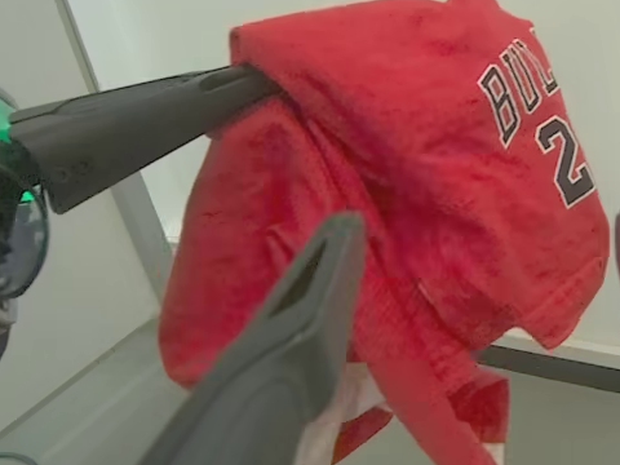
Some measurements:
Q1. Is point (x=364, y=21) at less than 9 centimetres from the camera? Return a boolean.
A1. false

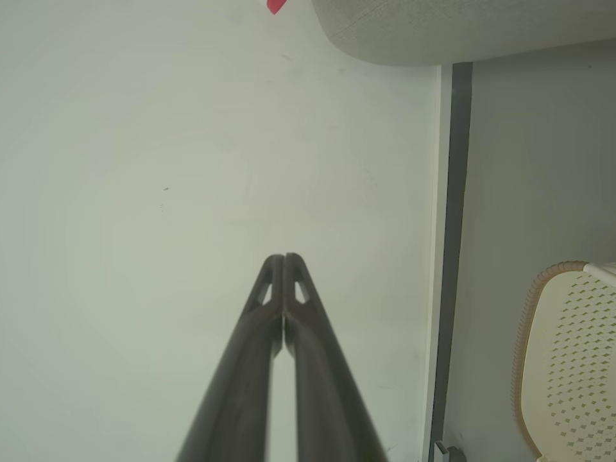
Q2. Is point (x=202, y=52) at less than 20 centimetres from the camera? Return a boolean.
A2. false

